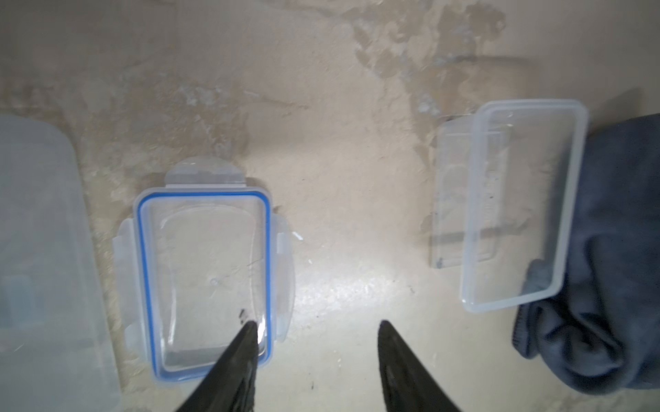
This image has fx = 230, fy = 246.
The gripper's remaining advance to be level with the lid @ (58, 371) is 0.024 meters.
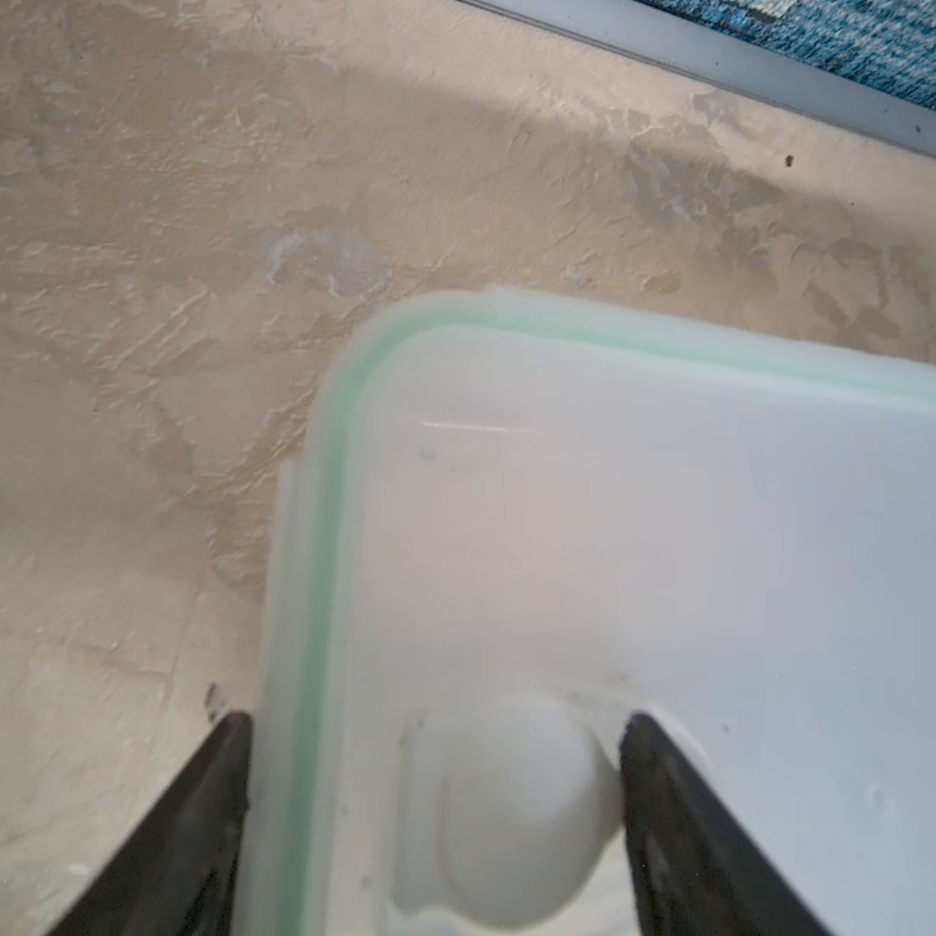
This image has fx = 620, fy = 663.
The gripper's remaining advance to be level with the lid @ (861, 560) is 0.038 meters.
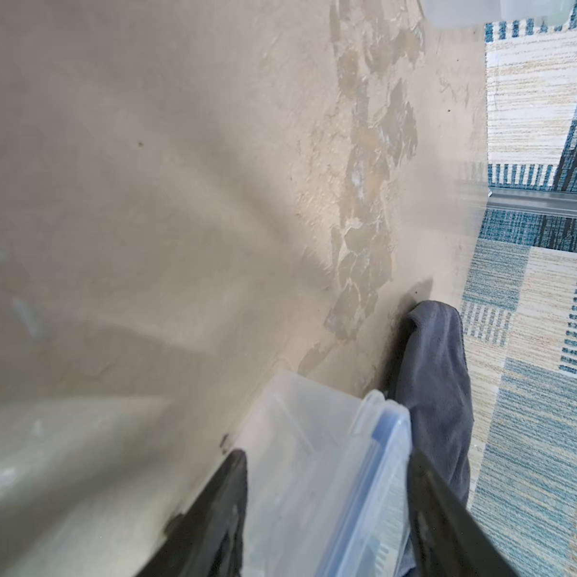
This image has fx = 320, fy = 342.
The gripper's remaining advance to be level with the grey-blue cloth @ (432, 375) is 0.146 meters.
